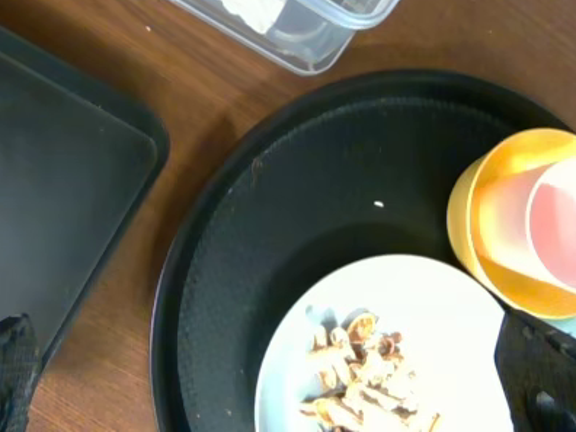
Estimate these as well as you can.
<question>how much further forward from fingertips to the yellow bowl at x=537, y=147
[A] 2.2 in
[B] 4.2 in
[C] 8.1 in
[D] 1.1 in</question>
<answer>[C] 8.1 in</answer>
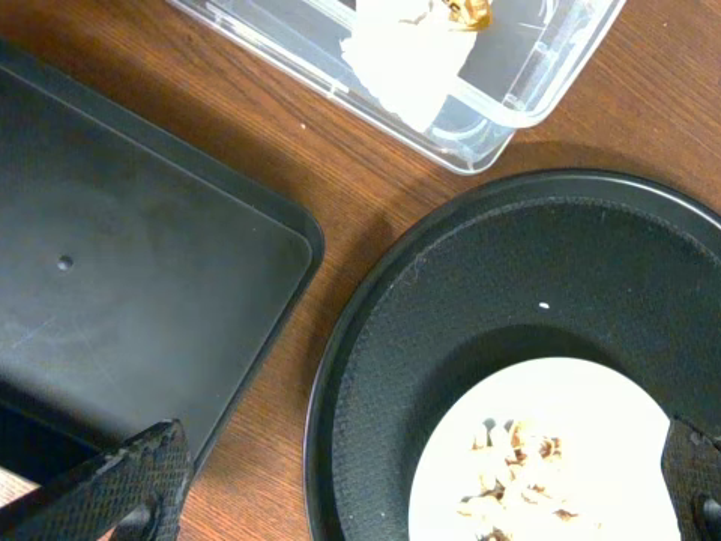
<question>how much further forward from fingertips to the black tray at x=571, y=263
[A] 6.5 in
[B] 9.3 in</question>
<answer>[B] 9.3 in</answer>
